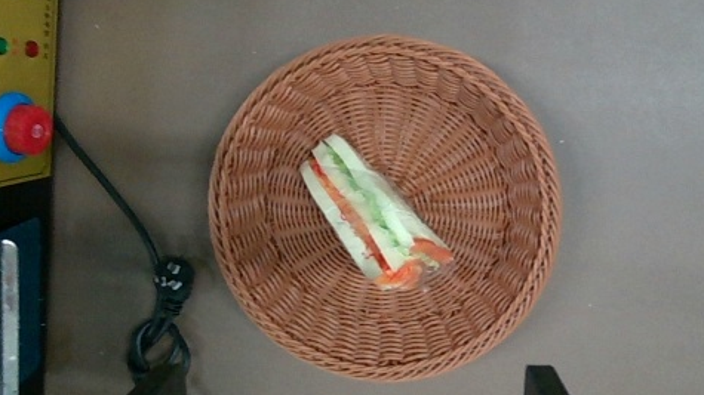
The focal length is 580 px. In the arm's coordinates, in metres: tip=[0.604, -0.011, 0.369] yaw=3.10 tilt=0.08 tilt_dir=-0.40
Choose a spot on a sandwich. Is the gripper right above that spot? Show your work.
Sandwich: pixel (372, 209)
Going straight down, the gripper lands at: (417, 194)
Error right in the image ≈ -0.030 m
Error up in the image ≈ 0.000 m
Image right, in the arm's axes = (cos(yaw), sin(yaw)) = (cos(3.10), sin(3.10)) = (-0.999, 0.042)
Image up, in the arm's axes = (-sin(yaw), cos(yaw)) = (-0.042, -0.999)
Move = error right · image right + error up · image up = -0.030 · (-0.999, 0.042) + 0.000 · (-0.042, -0.999) = (0.030, -0.001) m
Goal = tip + move = (0.604, -0.011) + (0.030, -0.001) = (0.634, -0.012) m
Distance to move = √(0.030² + (-0.001)²) = 0.030 m
Lined up (within 0.02 m)? 0.030 ≥ 0.02, so no
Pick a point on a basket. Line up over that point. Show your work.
Basket: pixel (258, 272)
Going straight down, the gripper lands at: (417, 194)
Error right in the image ≈ -0.140 m
Error up in the image ≈ -0.068 m
Image right, in the arm's axes = (cos(yaw), sin(yaw)) = (cos(3.10), sin(3.10)) = (-0.999, 0.042)
Image up, in the arm's axes = (-sin(yaw), cos(yaw)) = (-0.042, -0.999)
Move = error right · image right + error up · image up = -0.140 · (-0.999, 0.042) + (-0.068) · (-0.042, -0.999) = (0.143, 0.062) m
Goal = tip + move = (0.604, -0.011) + (0.143, 0.062) = (0.747, 0.051) m
Distance to move = √(0.143² + 0.062²) = 0.156 m
Lined up before moving (within 0.02 m)? 0.156 ≥ 0.02, so no
